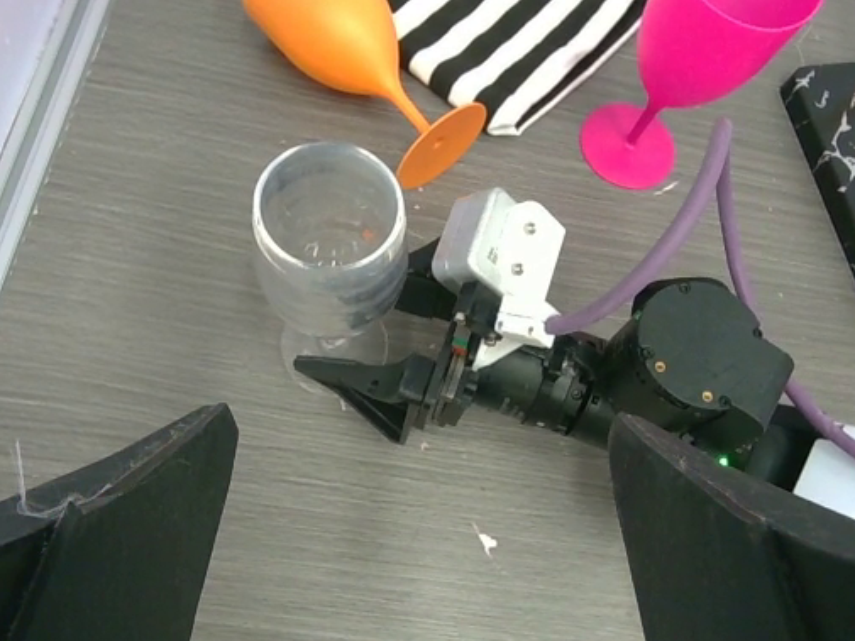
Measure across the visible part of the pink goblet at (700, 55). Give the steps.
True span ≈ 6.9 cm
Opposite edges: (647, 7), (736, 88)
Span in the image = √((736 − 647)² + (88 − 7)²) = 120 px
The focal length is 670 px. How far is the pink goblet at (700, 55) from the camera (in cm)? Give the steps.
Distance from the camera = focal length × true span ÷ span in the image = 670 × 6.9 ÷ 120 = 38.5 cm
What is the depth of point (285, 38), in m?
0.44
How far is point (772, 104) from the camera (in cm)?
53.3
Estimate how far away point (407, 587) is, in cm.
38.6
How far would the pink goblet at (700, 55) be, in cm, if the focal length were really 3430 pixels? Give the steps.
Distance from the camera = focal length × true span ÷ span in the image = 3430 × 6.9 ÷ 120 = 197.2 cm
